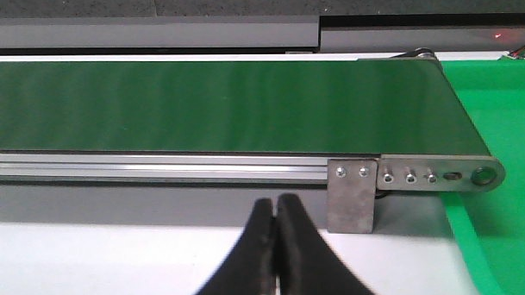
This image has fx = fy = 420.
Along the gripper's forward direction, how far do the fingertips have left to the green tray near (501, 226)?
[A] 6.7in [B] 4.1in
[A]

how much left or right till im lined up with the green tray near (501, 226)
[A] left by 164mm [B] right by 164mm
[B]

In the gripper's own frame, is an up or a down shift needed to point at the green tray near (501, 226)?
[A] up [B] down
[B]

